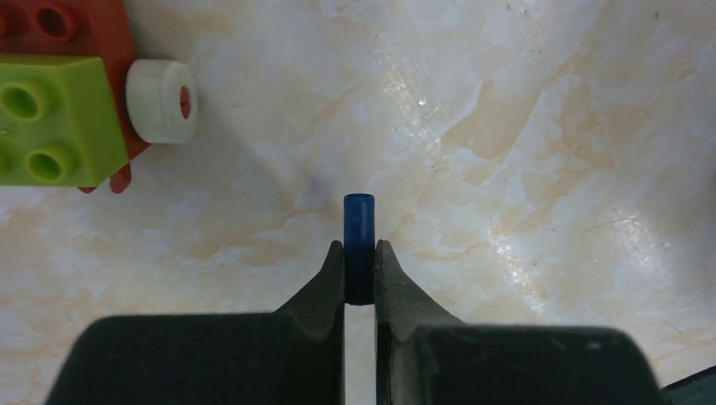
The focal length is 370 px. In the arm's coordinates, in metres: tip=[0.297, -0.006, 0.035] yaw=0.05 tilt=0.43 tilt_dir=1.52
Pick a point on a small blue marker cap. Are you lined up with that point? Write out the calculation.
Small blue marker cap: at (359, 215)
Going straight down, the gripper lands at: (362, 226)
Offset right in the image ≈ -0.002 m
Offset up in the image ≈ 0.024 m
Image right, in the arm's axes = (cos(yaw), sin(yaw)) = (cos(0.05), sin(0.05)) = (0.999, 0.050)
Image up, in the arm's axes = (-sin(yaw), cos(yaw)) = (-0.050, 0.999)
Move = offset right × image right + offset up × image up = -0.002 × (0.999, 0.050) + 0.024 × (-0.050, 0.999) = (-0.003, 0.024) m
Target = tip + move = (0.297, -0.006) + (-0.003, 0.024) = (0.294, 0.018) m
Length of the move = √((-0.003)² + 0.024²) = 0.024 m
Lined up (within 0.02 m)? 0.024 ≥ 0.02, so no
